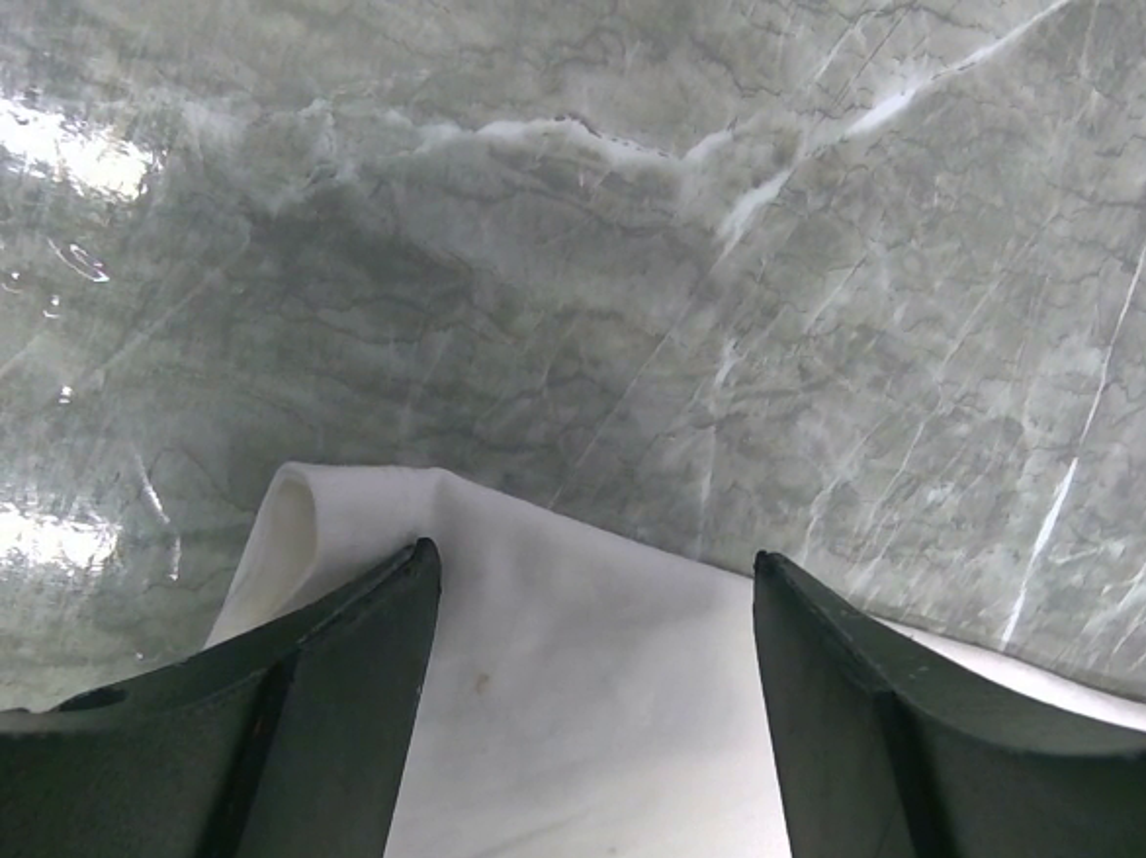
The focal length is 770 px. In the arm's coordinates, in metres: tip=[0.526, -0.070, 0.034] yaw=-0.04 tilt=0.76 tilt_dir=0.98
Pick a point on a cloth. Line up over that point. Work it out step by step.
Cloth: pixel (589, 792)
Where the gripper would land: (560, 537)
Gap right in the image ~ 0.008 m
Gap up in the image ~ -0.067 m
Image right, in the arm's axes = (cos(yaw), sin(yaw)) = (cos(-0.04), sin(-0.04)) = (0.999, -0.040)
Image up, in the arm's axes = (-sin(yaw), cos(yaw)) = (0.040, 0.999)
Move = gap right * image right + gap up * image up = 0.008 * (0.999, -0.040) + (-0.067) * (0.040, 0.999) = (0.005, -0.067) m
Goal = tip + move = (0.526, -0.070) + (0.005, -0.067) = (0.531, -0.137) m
Distance to move = sqrt(0.005**2 + (-0.067)**2) = 0.067 m
Lined up before moving (within 0.02 m)? 0.067 >= 0.02, so no
